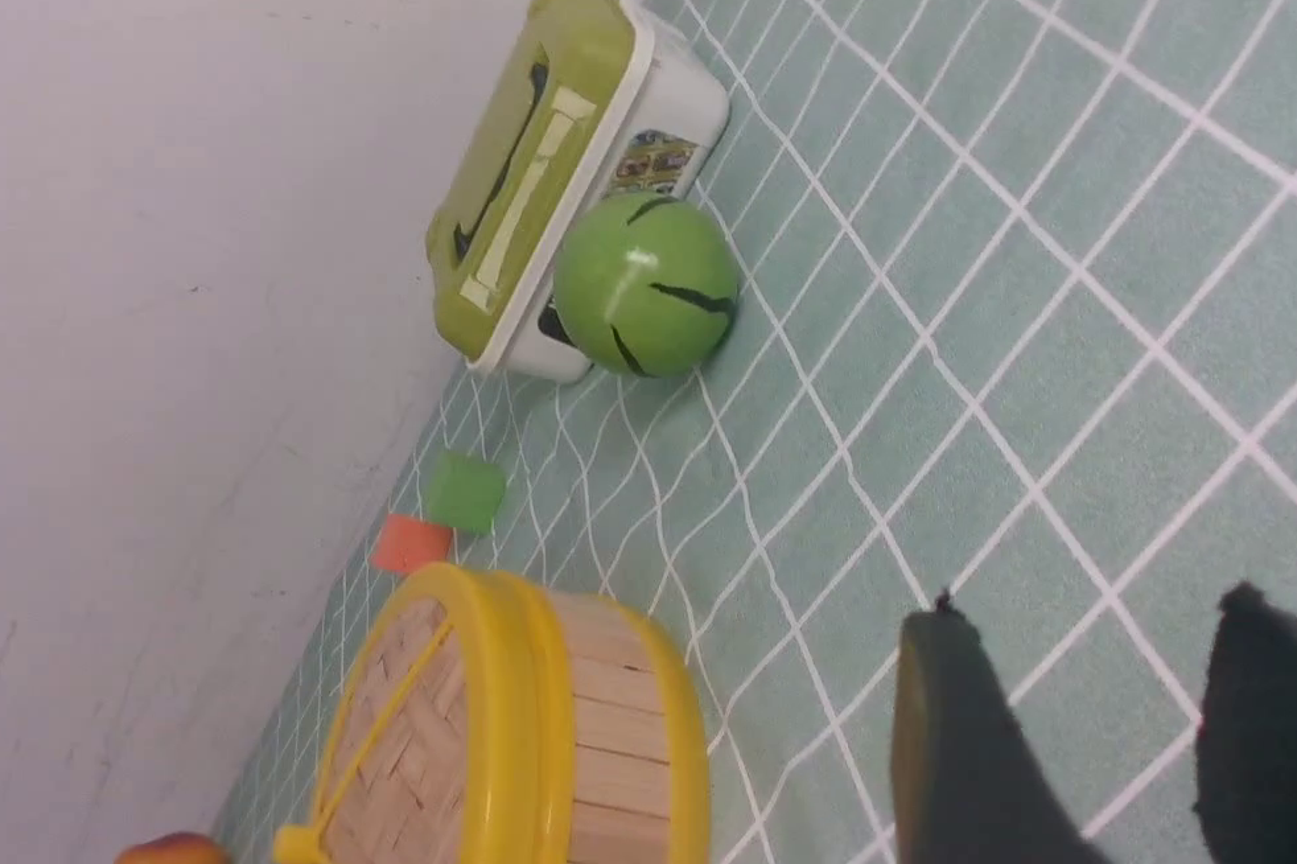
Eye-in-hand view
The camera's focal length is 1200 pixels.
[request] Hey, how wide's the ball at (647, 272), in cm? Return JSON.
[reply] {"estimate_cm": 7.6}
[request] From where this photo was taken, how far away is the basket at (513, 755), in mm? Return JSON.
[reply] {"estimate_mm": 386}
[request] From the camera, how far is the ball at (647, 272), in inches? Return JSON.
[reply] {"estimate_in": 18.5}
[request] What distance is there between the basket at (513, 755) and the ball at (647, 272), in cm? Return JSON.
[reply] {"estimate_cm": 19.0}
